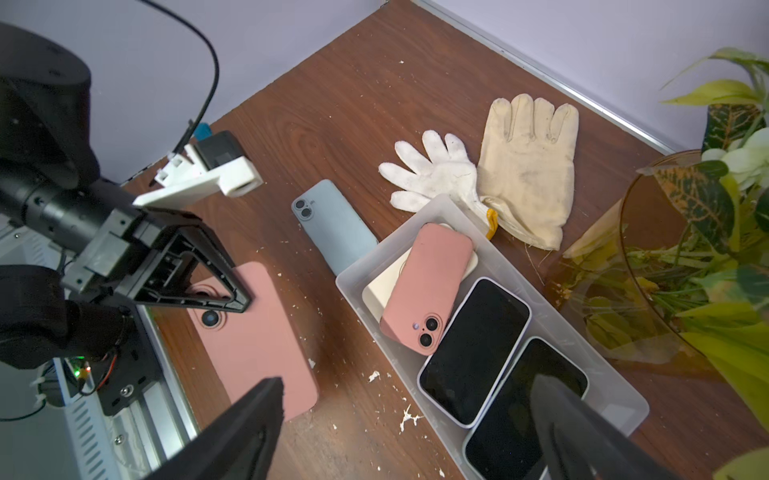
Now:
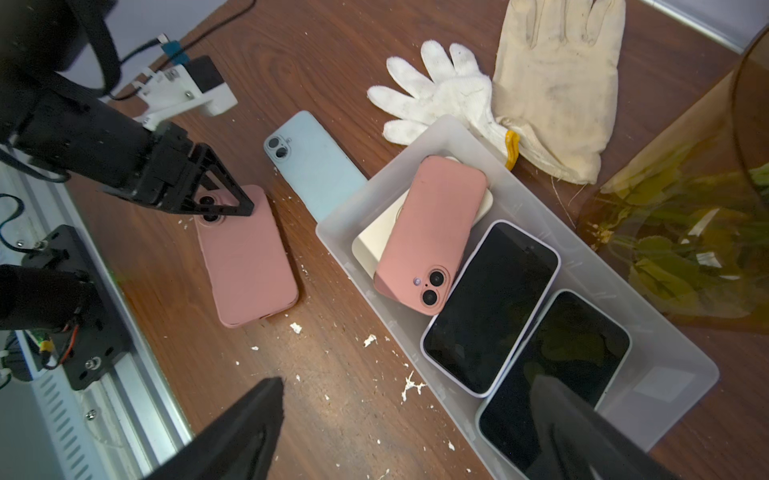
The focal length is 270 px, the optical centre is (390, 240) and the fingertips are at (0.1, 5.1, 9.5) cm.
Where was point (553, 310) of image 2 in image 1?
[526, 353]
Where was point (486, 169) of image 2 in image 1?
[472, 236]
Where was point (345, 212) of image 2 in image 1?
[357, 265]
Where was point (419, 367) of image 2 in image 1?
[417, 399]
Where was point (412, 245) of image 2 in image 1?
[413, 295]
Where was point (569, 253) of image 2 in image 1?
[538, 306]
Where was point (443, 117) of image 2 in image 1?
[438, 195]
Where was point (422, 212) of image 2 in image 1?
[421, 268]
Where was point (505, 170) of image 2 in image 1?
[486, 239]
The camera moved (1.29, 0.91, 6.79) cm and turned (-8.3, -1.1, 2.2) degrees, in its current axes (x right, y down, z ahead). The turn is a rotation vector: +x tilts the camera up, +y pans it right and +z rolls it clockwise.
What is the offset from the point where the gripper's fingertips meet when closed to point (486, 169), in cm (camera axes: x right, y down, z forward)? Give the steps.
In image 1: (472, 236)
Lens distortion: small, but non-square pixels can throw off triangulation
Estimated depth ≈ 28.7 cm
Right of the camera ≈ 10.2 cm
Down from the camera ≈ -7.1 cm
Offset = (right, down, depth) - fingertips = (10.2, -7.1, 28.7) - (0.1, 5.1, 9.5) = (10.1, -12.2, 19.2) cm
Would closing now pinch that exact spot? no
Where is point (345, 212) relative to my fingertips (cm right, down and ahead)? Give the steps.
In image 1: (357, 265)
Lens distortion: small
Without the rotation = (357, 265) rotated by (8.3, 1.1, -2.2) degrees = (363, 227)
Shift in x = 363 - 345 = 18 px
Pixels from centre = 363 - 390 = -27 px
Depth = (focal length * move right - pixels from centre * move ahead) / shift = (270 * 1.29 - (-27) * 6.79) / 18 = (348.3 - (-183.33)) / 18 = 531.63 / 18 = 29.5 cm
Right of the camera ≈ -5.0 cm
Down from the camera ≈ -2.9 cm
Offset = (right, down, depth) - fingertips = (-5.0, -2.9, 29.5) - (0.1, 5.1, 9.5) = (-5.1, -8.0, 20.0) cm
Would closing now pinch that exact spot? no
